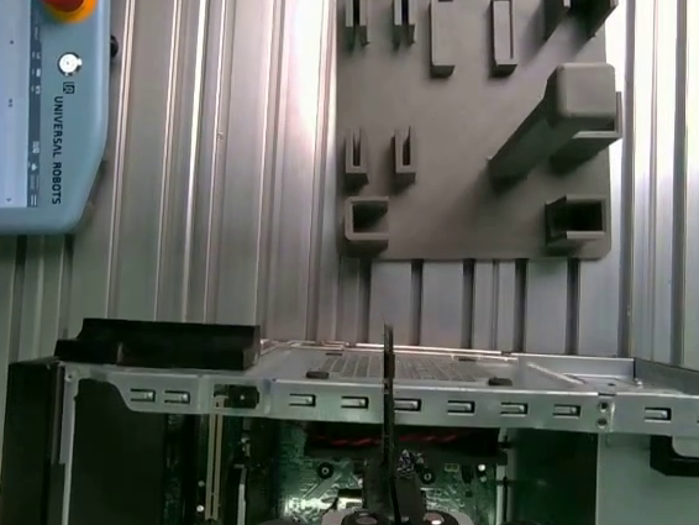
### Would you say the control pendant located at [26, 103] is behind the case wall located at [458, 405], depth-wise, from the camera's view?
yes

